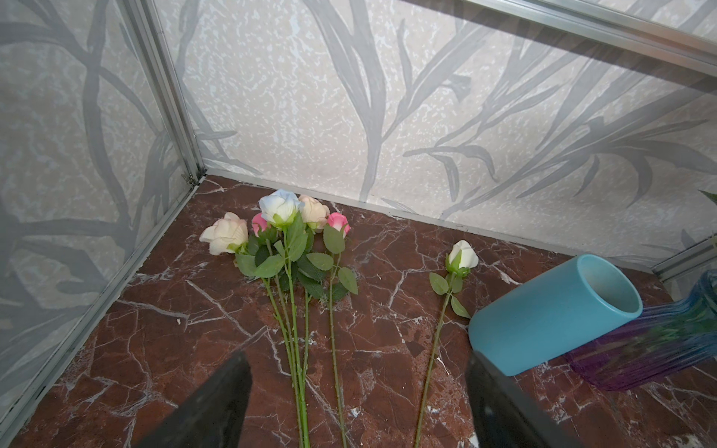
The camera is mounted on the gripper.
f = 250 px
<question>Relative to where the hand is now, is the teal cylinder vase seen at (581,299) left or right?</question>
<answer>Right</answer>
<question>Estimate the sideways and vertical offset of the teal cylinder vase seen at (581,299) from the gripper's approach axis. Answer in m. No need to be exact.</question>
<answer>0.25 metres to the right; 0.11 metres down</answer>
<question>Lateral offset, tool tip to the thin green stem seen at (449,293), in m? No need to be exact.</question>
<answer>0.18 metres to the right</answer>
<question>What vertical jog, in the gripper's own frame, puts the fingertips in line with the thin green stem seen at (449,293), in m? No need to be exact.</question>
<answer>0.24 metres down</answer>
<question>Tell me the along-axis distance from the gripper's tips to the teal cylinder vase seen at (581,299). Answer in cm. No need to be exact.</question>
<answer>15 centimetres</answer>
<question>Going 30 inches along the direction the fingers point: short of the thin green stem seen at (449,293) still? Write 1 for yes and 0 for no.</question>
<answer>0</answer>
